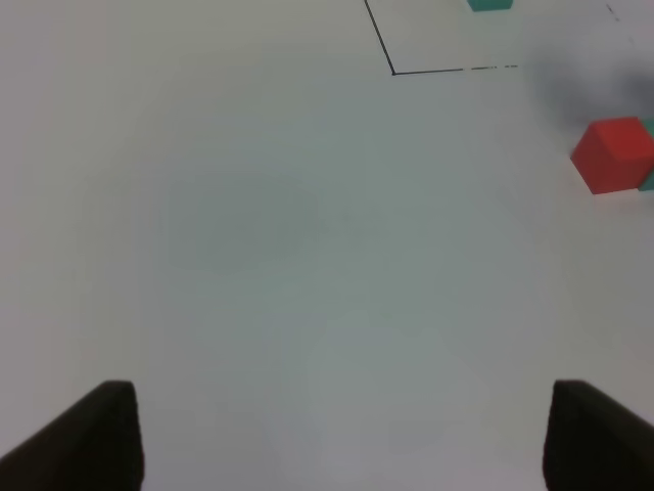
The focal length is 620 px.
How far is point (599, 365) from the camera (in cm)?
32.0
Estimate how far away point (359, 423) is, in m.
0.29
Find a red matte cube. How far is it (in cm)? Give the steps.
Pixel: (611, 158)
Opposite edges: (608, 120), (619, 191)
Span in the image = √((619 - 608)² + (191 - 120)²) = 72 px
True span ≈ 4.4 cm
Distance = focal length · true span / span in the image = 620 · 4.4 / 72 = 37.9 cm
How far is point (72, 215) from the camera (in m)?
0.35
